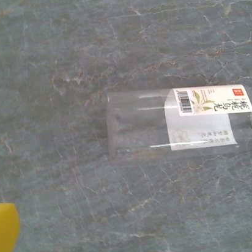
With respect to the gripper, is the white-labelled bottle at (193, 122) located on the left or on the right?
Right
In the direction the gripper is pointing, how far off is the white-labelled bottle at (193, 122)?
0.149 meters
